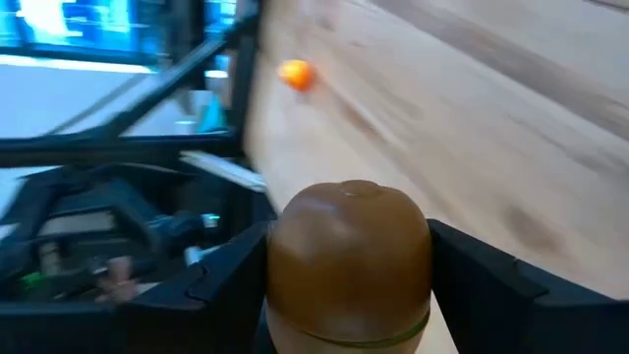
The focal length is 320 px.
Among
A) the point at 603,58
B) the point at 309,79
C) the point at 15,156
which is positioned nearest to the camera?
the point at 603,58

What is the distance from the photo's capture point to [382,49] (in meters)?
0.27

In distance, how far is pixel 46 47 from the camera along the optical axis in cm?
279.6

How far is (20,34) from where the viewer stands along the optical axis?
2708 millimetres

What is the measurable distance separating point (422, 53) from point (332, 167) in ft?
0.51

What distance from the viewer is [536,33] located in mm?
170

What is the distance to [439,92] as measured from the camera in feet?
0.74

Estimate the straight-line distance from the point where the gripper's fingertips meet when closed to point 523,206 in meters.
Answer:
0.13

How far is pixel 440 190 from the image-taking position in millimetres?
233

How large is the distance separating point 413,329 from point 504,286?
30mm

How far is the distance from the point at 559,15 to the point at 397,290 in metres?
0.17

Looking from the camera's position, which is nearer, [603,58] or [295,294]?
[295,294]

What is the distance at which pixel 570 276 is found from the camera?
16.6 cm

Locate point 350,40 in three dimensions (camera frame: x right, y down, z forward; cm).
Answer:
(2.9, -13.1, 30.7)

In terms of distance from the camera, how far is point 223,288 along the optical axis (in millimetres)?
64

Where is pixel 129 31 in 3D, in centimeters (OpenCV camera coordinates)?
(-182.2, -137.5, 299.9)

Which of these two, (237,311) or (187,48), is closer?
(237,311)

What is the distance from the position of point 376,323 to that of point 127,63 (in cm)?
368.6

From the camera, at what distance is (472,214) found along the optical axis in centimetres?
21.3

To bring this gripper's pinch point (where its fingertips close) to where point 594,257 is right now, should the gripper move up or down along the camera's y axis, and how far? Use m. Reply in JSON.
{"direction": "down", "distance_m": 0.022}

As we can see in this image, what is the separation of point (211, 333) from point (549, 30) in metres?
0.20

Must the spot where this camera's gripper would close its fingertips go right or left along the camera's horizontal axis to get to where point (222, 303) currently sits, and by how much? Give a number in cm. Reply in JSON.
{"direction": "left", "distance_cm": 3.0}

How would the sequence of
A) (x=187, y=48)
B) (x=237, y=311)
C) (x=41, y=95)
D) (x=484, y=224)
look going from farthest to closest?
(x=41, y=95)
(x=187, y=48)
(x=484, y=224)
(x=237, y=311)

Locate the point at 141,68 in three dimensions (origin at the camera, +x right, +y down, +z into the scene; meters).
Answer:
(-1.755, -1.057, 3.084)

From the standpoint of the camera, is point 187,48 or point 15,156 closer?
point 15,156

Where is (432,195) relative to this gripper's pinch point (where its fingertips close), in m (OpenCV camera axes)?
(0.074, -0.005, 0.131)

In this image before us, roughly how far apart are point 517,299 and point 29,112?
3.75 m
